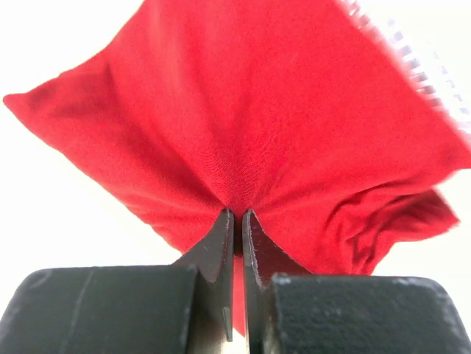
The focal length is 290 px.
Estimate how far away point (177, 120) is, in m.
0.17
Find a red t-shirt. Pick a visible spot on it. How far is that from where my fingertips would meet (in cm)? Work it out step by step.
Where the fingertips would meet: at (238, 216), depth ≈ 14.9 cm
Red t-shirt: at (243, 110), depth ≈ 16.7 cm
Forward = object depth - fingertip depth = 16.7 - 14.9 = 1.8 cm
Right of the fingertips ≈ 0.2 cm
Down from the fingertips ≈ -5.9 cm
Distance = √(forward² + right² + down²) = √(1.8² + 0.2² + (-5.9)²) = 6.2 cm
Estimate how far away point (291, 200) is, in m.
0.18
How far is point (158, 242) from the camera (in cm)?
25.3
